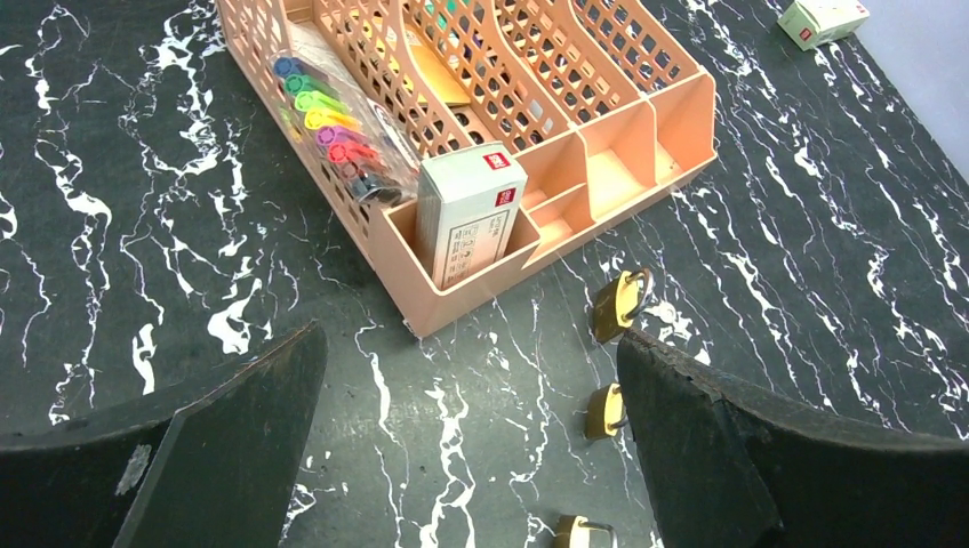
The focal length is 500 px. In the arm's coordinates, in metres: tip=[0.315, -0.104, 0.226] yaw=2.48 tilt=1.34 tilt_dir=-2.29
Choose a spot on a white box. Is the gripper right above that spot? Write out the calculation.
White box: pixel (469, 223)
Spot straight below the gripper: (395, 438)
Gap right in the image: about 0.024 m
Gap up in the image: about 0.107 m
Image right, in the arm's axes = (cos(yaw), sin(yaw)) = (cos(2.48), sin(2.48)) = (-0.789, 0.614)
Image up, in the arm's axes = (-sin(yaw), cos(yaw)) = (-0.614, -0.789)
Move = gap right * image right + gap up * image up = 0.024 * (-0.789, 0.614) + 0.107 * (-0.614, -0.789) = (-0.085, -0.070) m
Goal = tip + move = (0.315, -0.104) + (-0.085, -0.070) = (0.230, -0.174) m
Length of the move = sqrt((-0.085)^2 + (-0.070)^2) = 0.110 m
Lined up (within 0.02 m)? 0.110 >= 0.02, so no
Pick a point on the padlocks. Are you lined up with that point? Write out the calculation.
Padlocks: pixel (618, 306)
Spot straight below the gripper: (395, 438)
Gap right in the image: about 0.156 m
Gap up in the image: about 0.096 m
Image right, in the arm's axes = (cos(yaw), sin(yaw)) = (cos(2.48), sin(2.48)) = (-0.789, 0.614)
Image up, in the arm's axes = (-sin(yaw), cos(yaw)) = (-0.614, -0.789)
Move = gap right * image right + gap up * image up = 0.156 * (-0.789, 0.614) + 0.096 * (-0.614, -0.789) = (-0.182, 0.020) m
Goal = tip + move = (0.315, -0.104) + (-0.182, 0.020) = (0.133, -0.084) m
Length of the move = sqrt((-0.182)^2 + 0.020^2) = 0.183 m
Lined up (within 0.02 m)? 0.183 >= 0.02, so no
